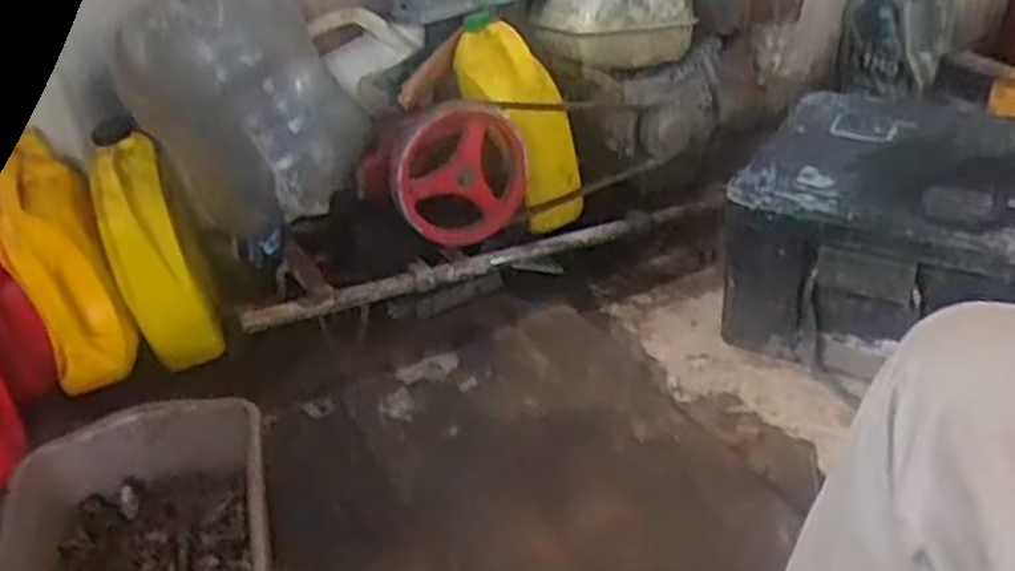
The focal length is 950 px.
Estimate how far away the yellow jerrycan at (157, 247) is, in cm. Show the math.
Edge pixels: (96, 125), (200, 363)
Physical size ~ 35.8 cm
Size in the image = sqrt((200 - 96)**2 + (363 - 125)**2) = 260 px
Depth = focal length * physical size / size in the image = 950 * 35.8 / 260 = 130.8 cm
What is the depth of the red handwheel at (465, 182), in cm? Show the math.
Edge pixels: (457, 101), (457, 247)
Physical size ~ 19.2 cm
Size in the image = 247 - 101 = 146 px
Depth = focal length * physical size / size in the image = 950 * 19.2 / 146 = 124.9 cm
